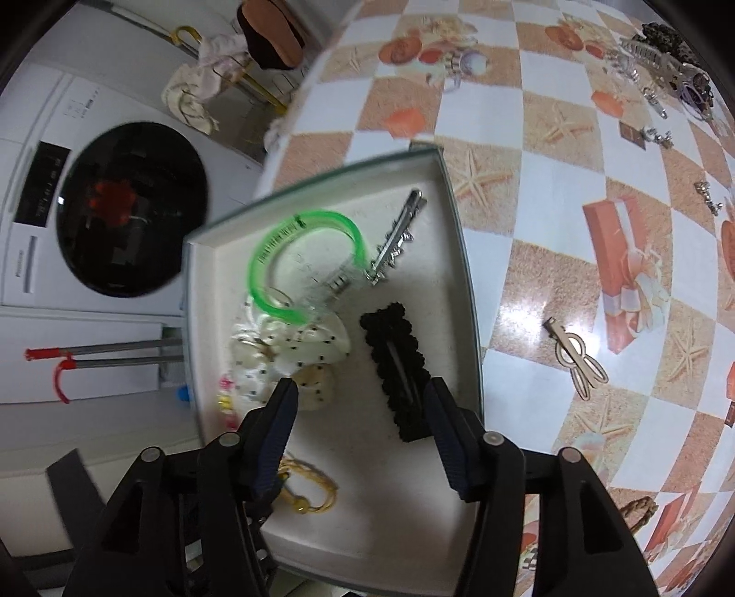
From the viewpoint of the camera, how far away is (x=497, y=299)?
0.484 ft

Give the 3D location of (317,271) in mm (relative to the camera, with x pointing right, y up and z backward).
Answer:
(-28, 28, -186)

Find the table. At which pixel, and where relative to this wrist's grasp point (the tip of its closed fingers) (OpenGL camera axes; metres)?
(528, 183), offset (0.104, 0.118, -0.011)

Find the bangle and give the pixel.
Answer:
(299, 261)

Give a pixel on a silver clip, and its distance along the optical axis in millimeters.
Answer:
(397,234), 162 millimeters

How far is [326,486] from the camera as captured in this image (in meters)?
0.177

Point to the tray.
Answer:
(466, 294)

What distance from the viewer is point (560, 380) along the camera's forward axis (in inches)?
5.10

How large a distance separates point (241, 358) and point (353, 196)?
0.415ft

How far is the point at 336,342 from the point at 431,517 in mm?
136

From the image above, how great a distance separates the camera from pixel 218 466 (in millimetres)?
63

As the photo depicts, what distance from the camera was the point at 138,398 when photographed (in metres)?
0.661

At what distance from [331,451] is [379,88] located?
284 millimetres

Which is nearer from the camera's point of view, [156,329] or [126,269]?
[126,269]

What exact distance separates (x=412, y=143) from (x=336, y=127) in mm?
69

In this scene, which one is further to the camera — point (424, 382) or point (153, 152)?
point (153, 152)

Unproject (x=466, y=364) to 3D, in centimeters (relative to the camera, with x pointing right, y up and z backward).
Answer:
(6.0, -2.9, -14.9)

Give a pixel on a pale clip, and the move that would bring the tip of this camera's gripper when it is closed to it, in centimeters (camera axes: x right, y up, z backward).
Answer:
(576,356), offset (12.2, 1.2, 0.4)

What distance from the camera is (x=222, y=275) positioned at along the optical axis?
8.93 inches

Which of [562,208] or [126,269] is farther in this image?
[126,269]

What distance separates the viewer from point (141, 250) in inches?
23.08

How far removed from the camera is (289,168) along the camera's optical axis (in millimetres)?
207
